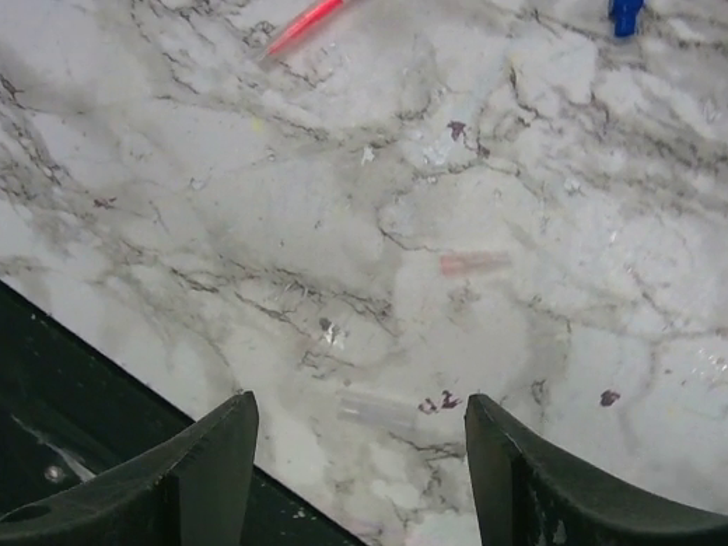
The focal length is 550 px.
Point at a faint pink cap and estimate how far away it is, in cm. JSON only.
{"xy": [472, 262], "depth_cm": 27.6}
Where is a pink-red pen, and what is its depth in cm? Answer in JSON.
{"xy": [304, 23], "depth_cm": 27.2}
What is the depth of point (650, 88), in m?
0.252
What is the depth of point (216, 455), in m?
0.113
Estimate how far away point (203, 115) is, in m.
0.292
